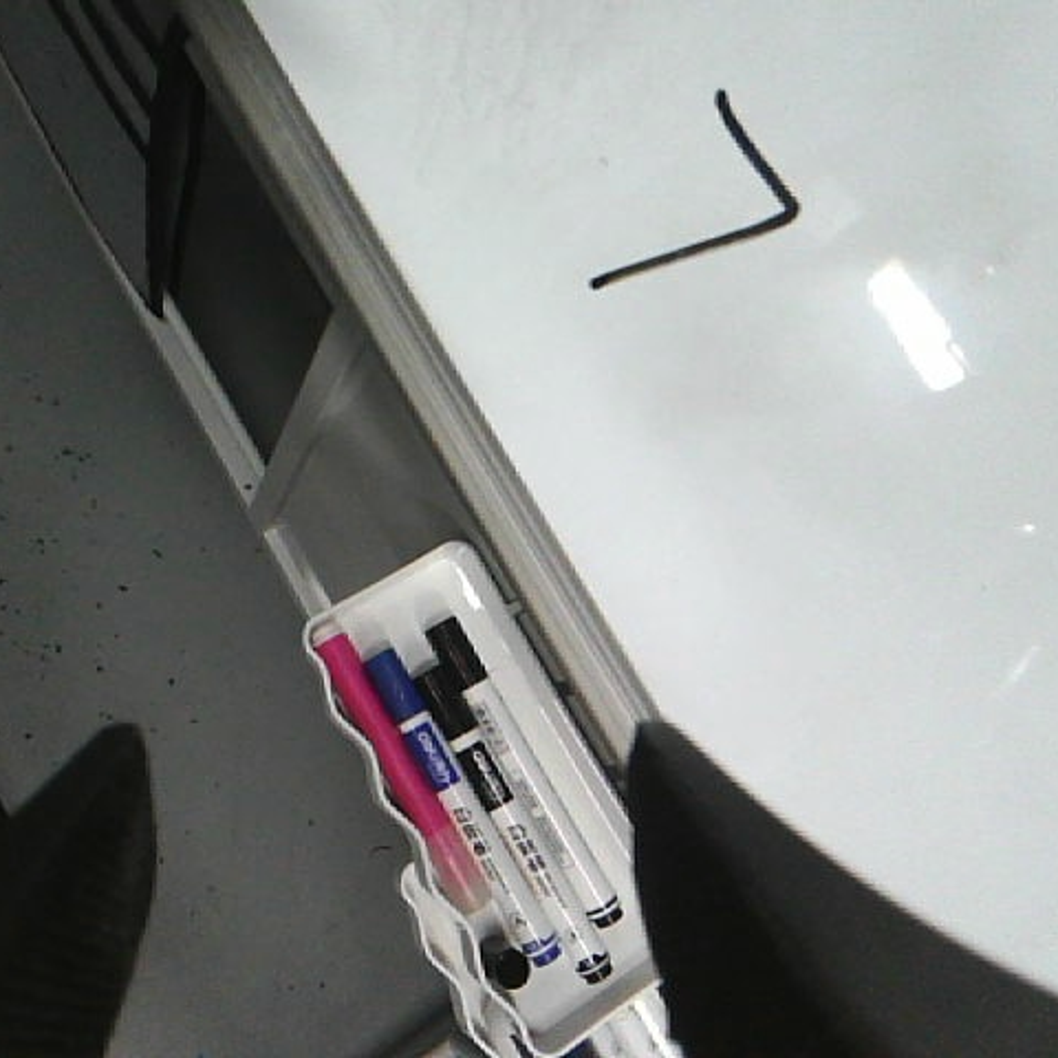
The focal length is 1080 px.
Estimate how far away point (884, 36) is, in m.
0.255
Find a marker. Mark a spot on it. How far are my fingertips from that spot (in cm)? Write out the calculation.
Where the fingertips would meet: at (411, 799), depth ≈ 11.7 cm
Marker: at (532, 935), depth ≈ 43.9 cm
Forward = object depth - fingertip depth = 43.9 - 11.7 = 32.2 cm
Right of the fingertips ≈ 5.1 cm
Down from the fingertips ≈ 14.2 cm
Straight-line distance = sqrt(forward^2 + right^2 + down^2) = sqrt(32.2^2 + 5.1^2 + 14.2^2) = 35.6 cm
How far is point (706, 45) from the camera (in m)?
0.275
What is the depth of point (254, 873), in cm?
105.3
